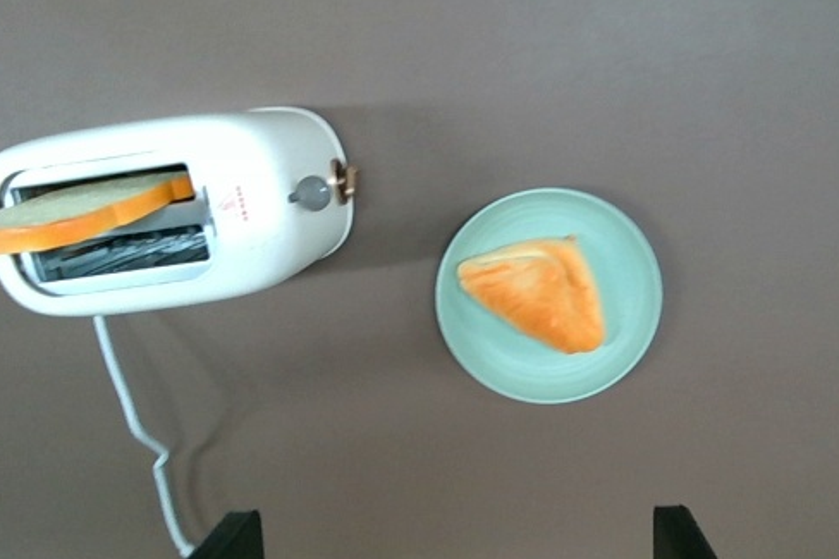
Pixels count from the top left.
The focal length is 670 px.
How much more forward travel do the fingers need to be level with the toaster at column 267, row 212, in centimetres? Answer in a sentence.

Ignoring sideways offset, the toaster at column 267, row 212 is ahead of the fingertips along the approach axis by 29.4 centimetres.

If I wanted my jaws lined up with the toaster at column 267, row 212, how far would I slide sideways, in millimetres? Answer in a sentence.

The sideways correction needed to align the end effector with the toaster at column 267, row 212 is 151 millimetres to the left.

